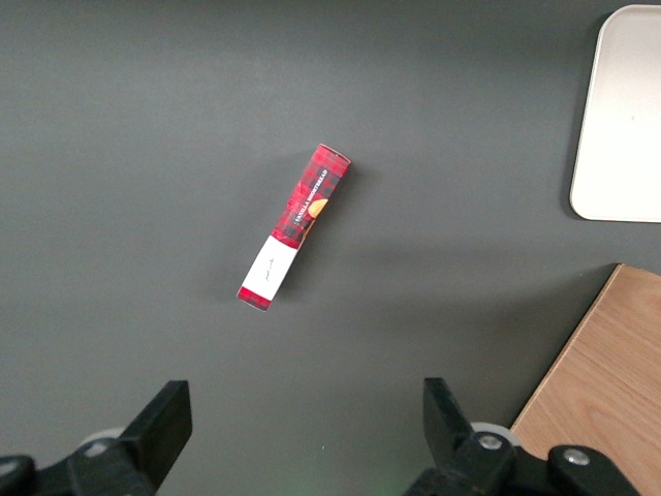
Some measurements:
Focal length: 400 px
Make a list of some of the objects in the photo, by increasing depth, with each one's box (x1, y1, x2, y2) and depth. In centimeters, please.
red plaid cookie box: [238, 145, 350, 311]; 46.2 cm
white plastic tray: [570, 5, 661, 222]; 55.0 cm

